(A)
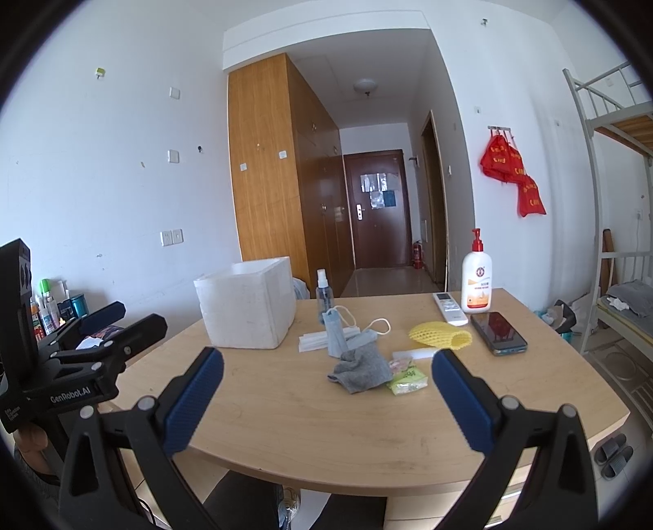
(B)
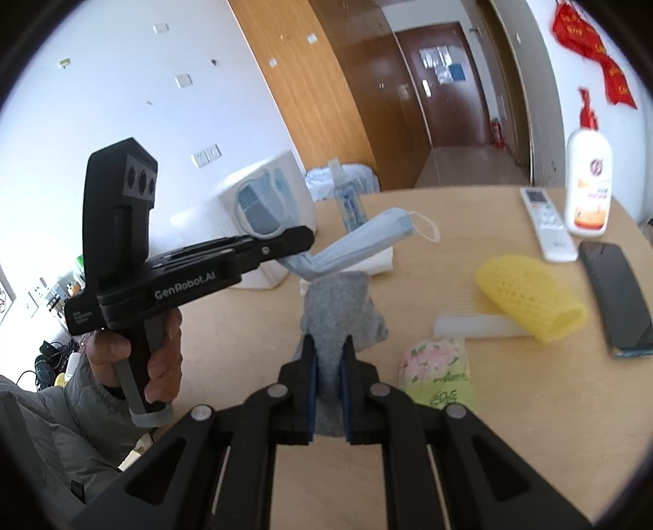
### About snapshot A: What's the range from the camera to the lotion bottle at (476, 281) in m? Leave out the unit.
0.49

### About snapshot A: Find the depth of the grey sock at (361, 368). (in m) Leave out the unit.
0.35

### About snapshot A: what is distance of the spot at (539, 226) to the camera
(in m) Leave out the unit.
1.34

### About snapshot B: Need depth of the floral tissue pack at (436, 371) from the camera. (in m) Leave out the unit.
0.16

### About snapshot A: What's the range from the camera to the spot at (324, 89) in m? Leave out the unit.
2.33

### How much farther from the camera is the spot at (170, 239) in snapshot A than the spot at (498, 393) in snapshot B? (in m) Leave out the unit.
1.14

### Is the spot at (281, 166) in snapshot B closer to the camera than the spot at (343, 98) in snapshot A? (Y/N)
Y

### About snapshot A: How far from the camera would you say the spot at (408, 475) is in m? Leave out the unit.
0.19

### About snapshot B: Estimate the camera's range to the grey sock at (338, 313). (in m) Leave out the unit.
0.11

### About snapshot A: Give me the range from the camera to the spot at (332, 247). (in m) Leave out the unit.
2.79

